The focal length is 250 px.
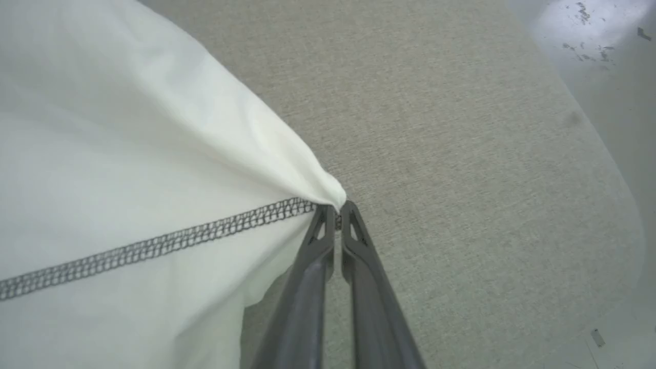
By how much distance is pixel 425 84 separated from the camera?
162 millimetres

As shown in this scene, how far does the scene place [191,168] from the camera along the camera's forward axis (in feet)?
0.439

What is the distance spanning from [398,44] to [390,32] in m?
0.013

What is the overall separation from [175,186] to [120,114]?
5.0cm

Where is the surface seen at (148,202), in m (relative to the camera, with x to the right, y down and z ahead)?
(-0.093, 0.010, 0.130)

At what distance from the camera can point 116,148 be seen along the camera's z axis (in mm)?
135

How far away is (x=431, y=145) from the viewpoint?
150mm

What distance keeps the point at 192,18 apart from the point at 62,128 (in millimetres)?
106

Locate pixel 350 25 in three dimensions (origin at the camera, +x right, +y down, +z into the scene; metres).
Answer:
(0.017, -0.111, 0.174)

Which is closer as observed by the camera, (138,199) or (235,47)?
(138,199)

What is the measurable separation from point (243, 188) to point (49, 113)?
11.9 cm

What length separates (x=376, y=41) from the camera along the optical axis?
17.1cm

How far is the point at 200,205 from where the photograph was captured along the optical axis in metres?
0.131

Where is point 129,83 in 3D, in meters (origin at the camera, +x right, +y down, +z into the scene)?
(-0.104, -0.053, 0.129)

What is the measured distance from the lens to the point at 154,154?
0.443ft

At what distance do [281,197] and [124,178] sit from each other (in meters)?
0.086

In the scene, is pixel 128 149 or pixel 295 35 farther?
pixel 295 35

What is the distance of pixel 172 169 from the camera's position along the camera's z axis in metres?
0.135

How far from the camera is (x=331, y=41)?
0.167 m

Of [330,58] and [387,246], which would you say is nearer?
[387,246]

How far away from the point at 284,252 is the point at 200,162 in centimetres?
6.5
